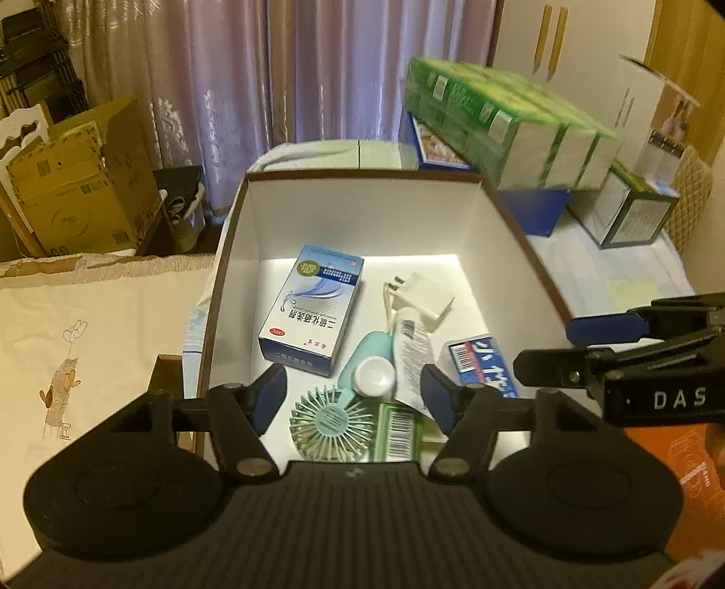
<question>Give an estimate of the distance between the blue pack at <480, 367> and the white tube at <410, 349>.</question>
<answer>0.068 meters</answer>
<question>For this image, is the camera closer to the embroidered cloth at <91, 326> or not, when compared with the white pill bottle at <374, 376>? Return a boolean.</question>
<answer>false</answer>
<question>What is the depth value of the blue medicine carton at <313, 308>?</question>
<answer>0.294 meters</answer>
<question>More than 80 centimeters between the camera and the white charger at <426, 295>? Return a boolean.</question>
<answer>false</answer>
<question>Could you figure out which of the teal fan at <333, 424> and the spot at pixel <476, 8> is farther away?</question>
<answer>the spot at pixel <476, 8></answer>
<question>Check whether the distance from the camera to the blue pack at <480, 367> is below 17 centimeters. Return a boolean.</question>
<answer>false</answer>
